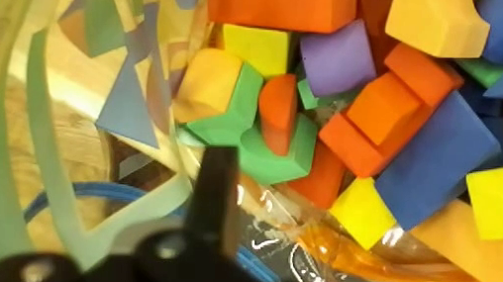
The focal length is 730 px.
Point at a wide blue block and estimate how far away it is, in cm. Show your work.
Pixel: (452, 144)
Edge pixels: (410, 142), (463, 191)
Apparent size = √((463 - 410)² + (191 - 142)²) = 72 px
Real size ≈ 4.1 cm
Distance = focal length · real size / apparent size = 730 · 4.1 / 72 = 41.6 cm
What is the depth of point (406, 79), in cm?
38.8
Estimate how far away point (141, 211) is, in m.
0.334
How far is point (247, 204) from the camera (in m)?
0.445
